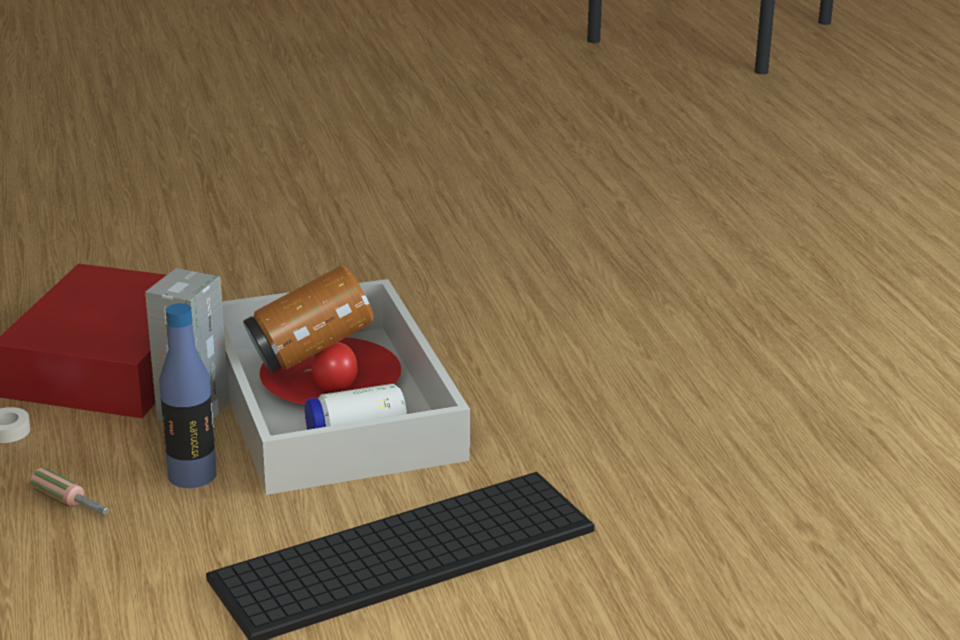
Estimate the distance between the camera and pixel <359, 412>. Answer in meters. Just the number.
2.12
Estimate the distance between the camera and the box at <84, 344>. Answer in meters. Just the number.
2.21
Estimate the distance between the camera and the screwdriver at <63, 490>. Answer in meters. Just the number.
2.01
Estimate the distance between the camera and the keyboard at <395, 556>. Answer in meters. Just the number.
1.92
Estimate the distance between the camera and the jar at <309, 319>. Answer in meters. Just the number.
2.18
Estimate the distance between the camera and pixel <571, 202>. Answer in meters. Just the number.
2.84
